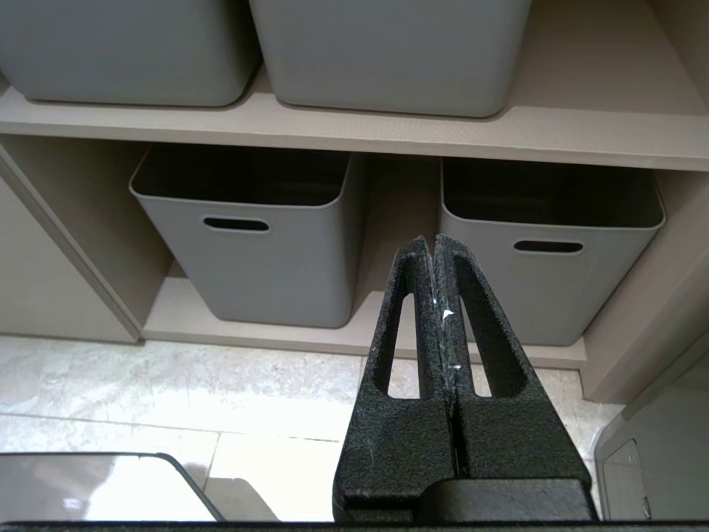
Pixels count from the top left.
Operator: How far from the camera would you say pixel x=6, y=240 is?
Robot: 63 centimeters
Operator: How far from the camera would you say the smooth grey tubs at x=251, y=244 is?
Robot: 63 centimeters
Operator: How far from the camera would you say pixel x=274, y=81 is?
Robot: 47 centimeters
